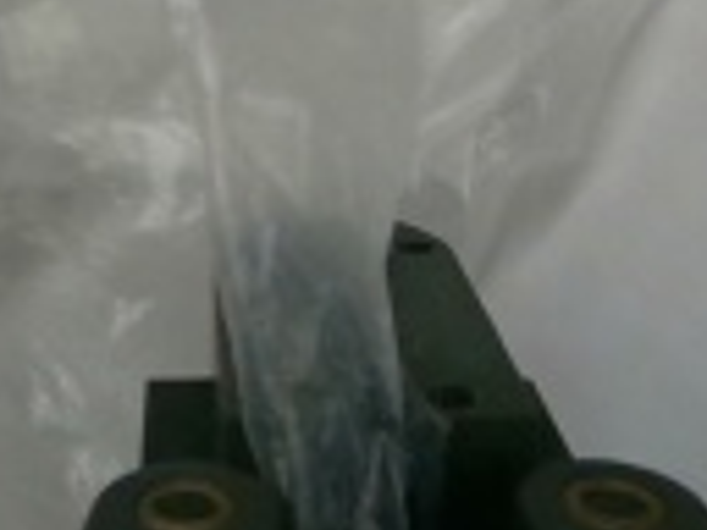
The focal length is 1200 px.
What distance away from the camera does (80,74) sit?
0.100 m

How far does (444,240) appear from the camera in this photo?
0.099 metres

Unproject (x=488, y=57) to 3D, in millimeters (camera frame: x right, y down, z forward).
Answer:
(11, -18, 104)

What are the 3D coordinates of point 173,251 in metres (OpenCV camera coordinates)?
(-0.015, -0.001, 0.097)

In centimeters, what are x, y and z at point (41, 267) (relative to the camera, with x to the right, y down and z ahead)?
(-2.6, 0.0, 9.6)

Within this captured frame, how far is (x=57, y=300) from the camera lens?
0.315 feet

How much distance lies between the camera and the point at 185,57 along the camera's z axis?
0.100 meters

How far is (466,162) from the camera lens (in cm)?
10.1

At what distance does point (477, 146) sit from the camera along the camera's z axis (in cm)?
10.1

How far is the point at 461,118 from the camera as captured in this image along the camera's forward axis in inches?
4.01

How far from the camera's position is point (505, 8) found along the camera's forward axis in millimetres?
106

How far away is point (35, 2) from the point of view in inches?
4.00
